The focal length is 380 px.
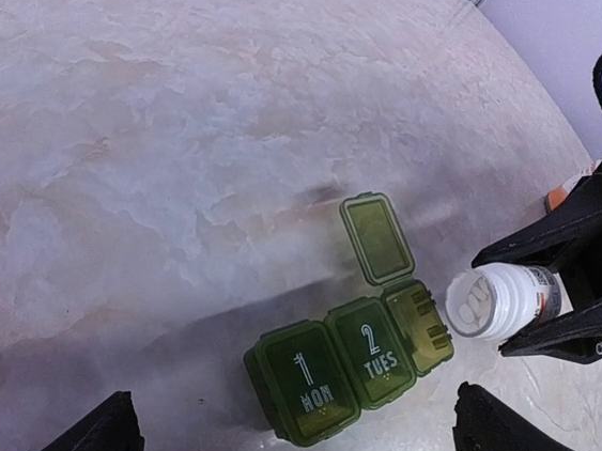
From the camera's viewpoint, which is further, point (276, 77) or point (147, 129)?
point (276, 77)

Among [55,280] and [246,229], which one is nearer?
[55,280]

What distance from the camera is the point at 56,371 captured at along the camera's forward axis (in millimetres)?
105

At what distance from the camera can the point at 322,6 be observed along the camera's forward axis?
0.971ft

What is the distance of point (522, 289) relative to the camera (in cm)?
12.5

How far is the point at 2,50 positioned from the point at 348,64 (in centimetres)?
23.2

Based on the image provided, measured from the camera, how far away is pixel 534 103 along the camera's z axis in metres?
0.453

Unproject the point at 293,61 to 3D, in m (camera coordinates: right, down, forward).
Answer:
(-0.005, -0.109, 0.236)

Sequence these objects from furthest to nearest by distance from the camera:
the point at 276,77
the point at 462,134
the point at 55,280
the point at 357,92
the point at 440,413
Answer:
the point at 462,134
the point at 357,92
the point at 276,77
the point at 440,413
the point at 55,280

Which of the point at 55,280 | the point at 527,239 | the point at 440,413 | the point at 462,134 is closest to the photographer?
the point at 55,280

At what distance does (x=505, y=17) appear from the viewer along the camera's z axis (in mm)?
618

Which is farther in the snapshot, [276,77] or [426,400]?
[276,77]

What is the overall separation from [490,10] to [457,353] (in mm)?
759

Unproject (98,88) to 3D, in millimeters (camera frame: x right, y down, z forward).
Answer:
(-101, -69, 163)

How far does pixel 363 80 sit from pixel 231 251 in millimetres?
173

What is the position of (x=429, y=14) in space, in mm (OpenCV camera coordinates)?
(167, -273, 418)

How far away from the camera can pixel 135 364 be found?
12.0cm

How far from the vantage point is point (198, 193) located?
162 millimetres

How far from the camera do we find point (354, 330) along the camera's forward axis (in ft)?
0.445

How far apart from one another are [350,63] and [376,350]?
0.213 m

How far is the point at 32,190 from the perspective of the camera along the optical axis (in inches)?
5.03

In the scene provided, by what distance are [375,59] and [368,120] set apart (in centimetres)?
8.3

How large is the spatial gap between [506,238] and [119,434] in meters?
0.158
